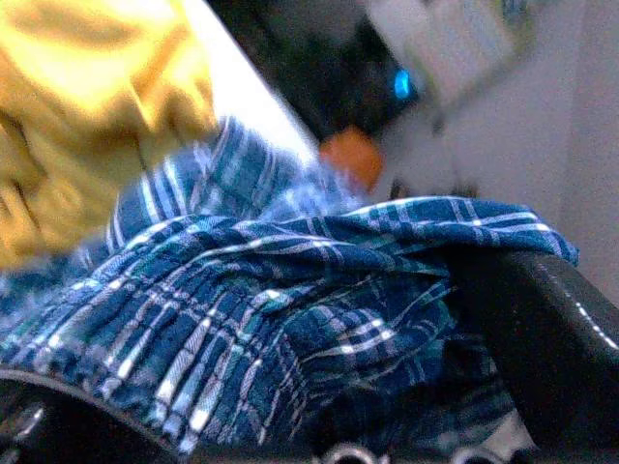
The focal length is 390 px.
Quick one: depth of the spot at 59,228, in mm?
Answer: The camera is 164 millimeters from the spot at 59,228.
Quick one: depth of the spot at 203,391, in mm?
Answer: The camera is 67 millimeters from the spot at 203,391.
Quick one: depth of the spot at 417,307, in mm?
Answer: The camera is 91 millimeters from the spot at 417,307.
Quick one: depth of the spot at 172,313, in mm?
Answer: The camera is 67 millimeters from the spot at 172,313.
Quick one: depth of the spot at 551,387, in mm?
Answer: The camera is 63 millimeters from the spot at 551,387.
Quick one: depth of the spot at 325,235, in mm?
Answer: The camera is 86 millimeters from the spot at 325,235.
